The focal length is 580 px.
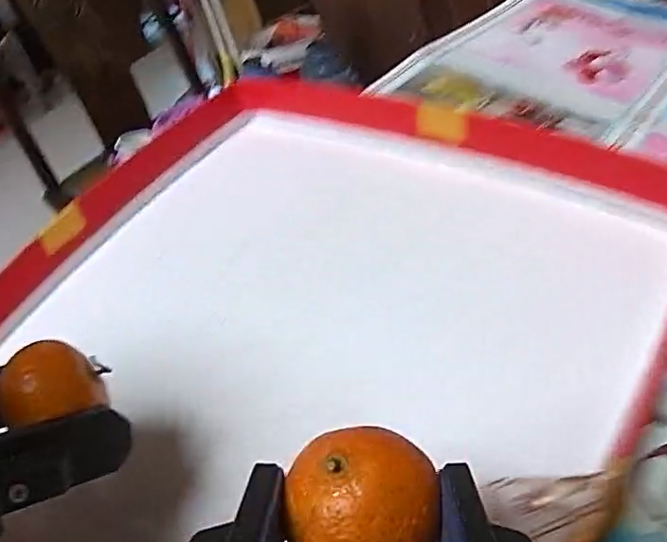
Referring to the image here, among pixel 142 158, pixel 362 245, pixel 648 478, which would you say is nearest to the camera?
pixel 648 478

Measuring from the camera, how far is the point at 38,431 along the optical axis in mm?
121

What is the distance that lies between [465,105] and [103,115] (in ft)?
3.04

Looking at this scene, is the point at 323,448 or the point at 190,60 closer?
the point at 323,448

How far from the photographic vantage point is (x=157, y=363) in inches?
8.48

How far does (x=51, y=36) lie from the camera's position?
3.108 ft

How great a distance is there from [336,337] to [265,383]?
0.03 meters

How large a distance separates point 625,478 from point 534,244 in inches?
3.90

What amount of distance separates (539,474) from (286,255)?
136mm

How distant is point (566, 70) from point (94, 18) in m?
0.95

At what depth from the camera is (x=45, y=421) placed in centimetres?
12.7

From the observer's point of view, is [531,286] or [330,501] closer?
[330,501]

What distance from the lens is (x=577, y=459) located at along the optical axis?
0.15 m

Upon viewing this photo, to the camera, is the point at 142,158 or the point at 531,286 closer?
the point at 531,286

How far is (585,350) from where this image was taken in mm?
177

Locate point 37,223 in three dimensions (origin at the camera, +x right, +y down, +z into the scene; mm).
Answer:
(-1185, -216, 2128)

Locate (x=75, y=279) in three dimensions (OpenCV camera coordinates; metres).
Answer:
(-0.128, 0.002, 0.270)

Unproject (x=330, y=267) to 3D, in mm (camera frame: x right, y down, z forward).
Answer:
(-1, -1, 231)

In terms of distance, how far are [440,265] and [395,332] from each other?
0.04 meters

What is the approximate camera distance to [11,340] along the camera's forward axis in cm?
25.0

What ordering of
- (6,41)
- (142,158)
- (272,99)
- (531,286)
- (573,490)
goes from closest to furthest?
(573,490)
(531,286)
(142,158)
(272,99)
(6,41)

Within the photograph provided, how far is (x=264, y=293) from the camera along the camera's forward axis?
0.23 metres

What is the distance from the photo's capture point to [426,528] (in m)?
0.10
